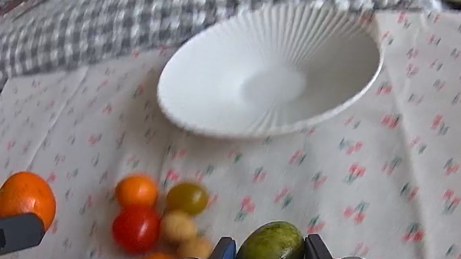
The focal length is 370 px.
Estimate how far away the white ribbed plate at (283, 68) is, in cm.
34.6
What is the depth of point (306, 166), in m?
0.294
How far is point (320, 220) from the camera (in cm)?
25.6
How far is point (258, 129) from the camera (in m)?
0.293
